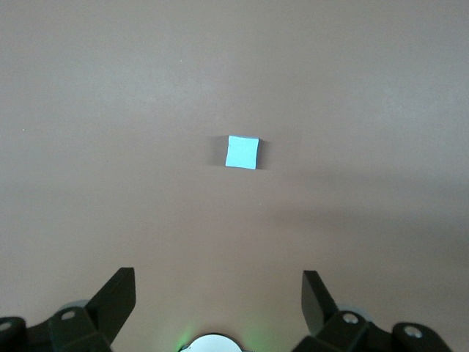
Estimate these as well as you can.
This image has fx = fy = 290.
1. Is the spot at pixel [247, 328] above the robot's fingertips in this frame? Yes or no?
no
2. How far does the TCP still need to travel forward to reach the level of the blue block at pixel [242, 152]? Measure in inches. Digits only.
15.6
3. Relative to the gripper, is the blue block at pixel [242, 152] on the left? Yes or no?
no
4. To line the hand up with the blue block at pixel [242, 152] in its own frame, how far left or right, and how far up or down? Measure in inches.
0.8 right, 3.2 up
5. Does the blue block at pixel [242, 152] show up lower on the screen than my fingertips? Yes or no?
no
